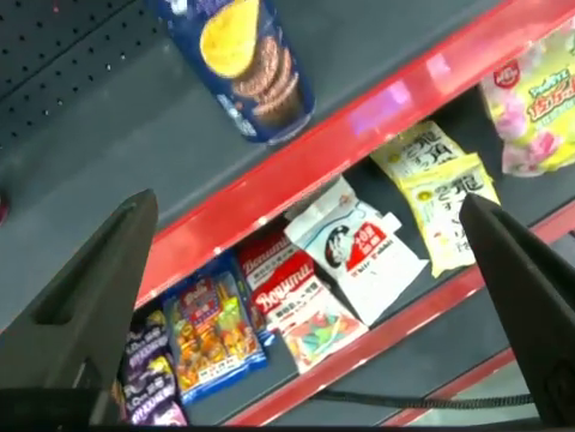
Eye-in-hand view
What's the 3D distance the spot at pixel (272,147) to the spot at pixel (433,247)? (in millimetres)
415 mm
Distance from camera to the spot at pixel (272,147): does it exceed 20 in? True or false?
false
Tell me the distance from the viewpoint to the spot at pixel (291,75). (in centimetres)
25.3 cm
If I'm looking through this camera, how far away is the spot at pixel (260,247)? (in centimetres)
76.5 cm
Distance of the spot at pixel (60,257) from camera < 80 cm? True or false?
true
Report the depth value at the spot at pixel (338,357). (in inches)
24.3 in
